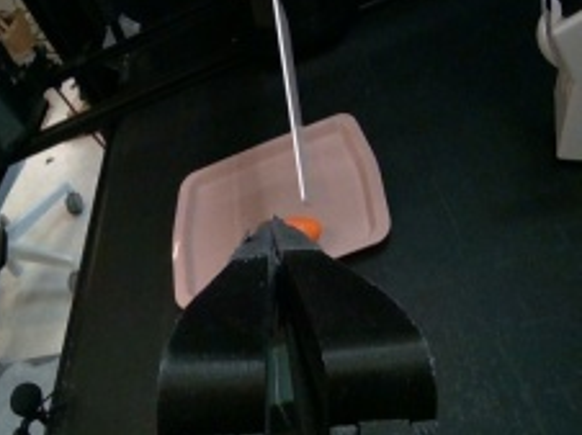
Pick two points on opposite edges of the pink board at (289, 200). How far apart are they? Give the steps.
Actual size ≈ 23.2 cm
Opposite edges: (173, 238), (379, 172)
Apparent size = √((379 − 173)² + (238 − 172)²) = 216 px
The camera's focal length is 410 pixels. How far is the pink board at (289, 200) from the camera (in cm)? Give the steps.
Distance = focal length × actual size ÷ apparent size = 410 × 23.2 ÷ 216 = 44.0 cm
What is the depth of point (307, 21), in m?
0.573
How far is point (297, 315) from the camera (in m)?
0.101
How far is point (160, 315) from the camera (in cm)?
42.4
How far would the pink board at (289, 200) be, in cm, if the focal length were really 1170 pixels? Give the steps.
Distance = focal length × actual size ÷ apparent size = 1170 × 23.2 ÷ 216 = 125.7 cm
